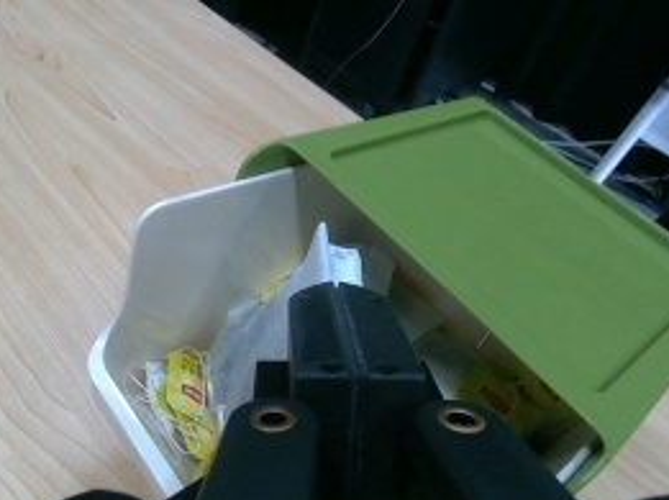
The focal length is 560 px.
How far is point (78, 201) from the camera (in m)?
0.34
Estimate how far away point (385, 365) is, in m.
0.08
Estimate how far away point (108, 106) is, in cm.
41.1
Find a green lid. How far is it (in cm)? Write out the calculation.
Location: (593, 293)
Edges: (371, 120), (662, 391)
Apparent span = √((662 − 371)² + (391 − 120)²) = 398 px
Actual span ≈ 13.6 cm
Depth = focal length × actual span / apparent span = 560 × 13.6 / 398 = 19.1 cm
